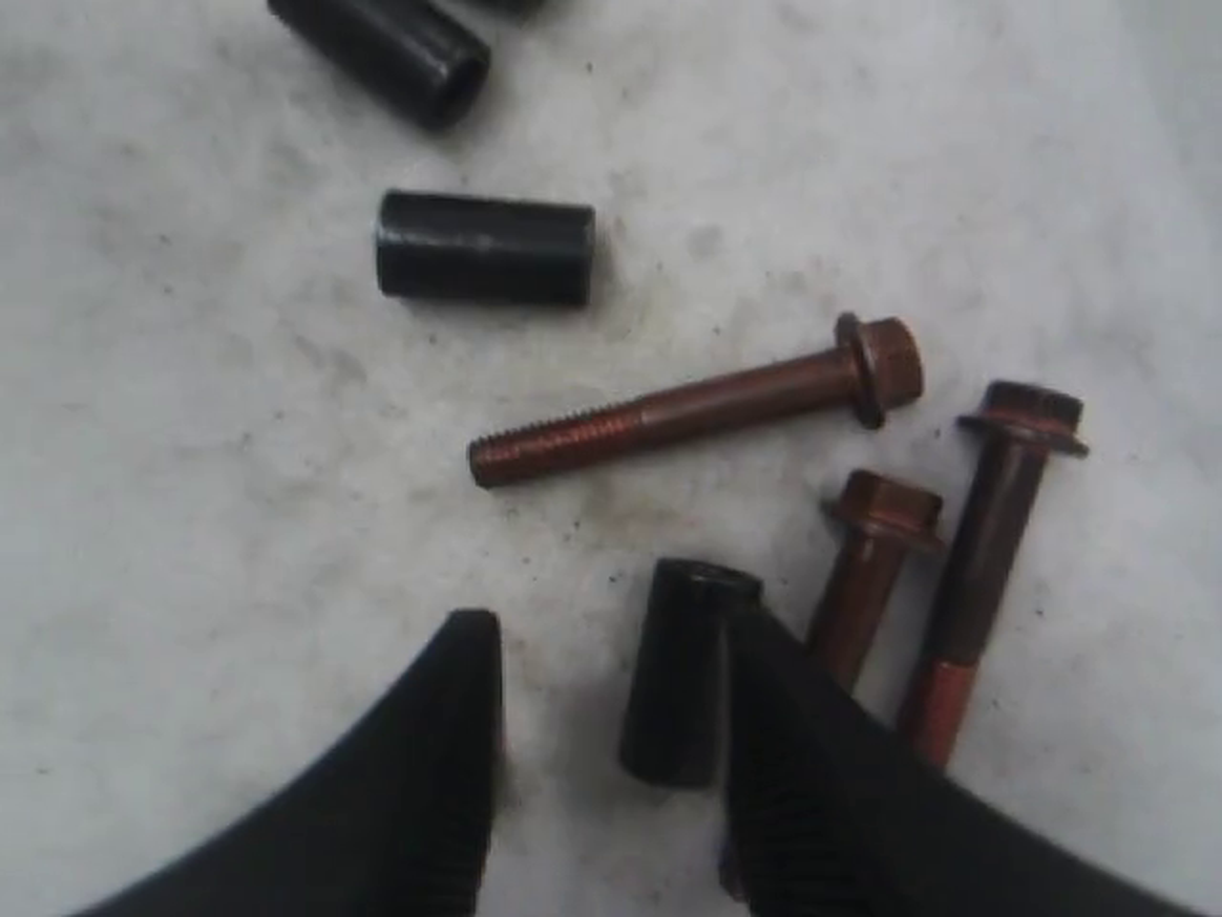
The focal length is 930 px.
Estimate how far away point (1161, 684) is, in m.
0.16
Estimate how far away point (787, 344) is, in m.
0.16
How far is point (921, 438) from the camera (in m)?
0.16
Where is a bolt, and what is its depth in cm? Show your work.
Position in the image: (1028, 421)
Opposite edges: (903, 705), (1045, 388)
Size in the image = √((1045 − 903)² + (705 − 388)²) = 347 px
Real size ≈ 5.7 cm
Distance from the camera = focal length × real size ÷ size in the image = 930 × 5.7 ÷ 347 = 15.3 cm
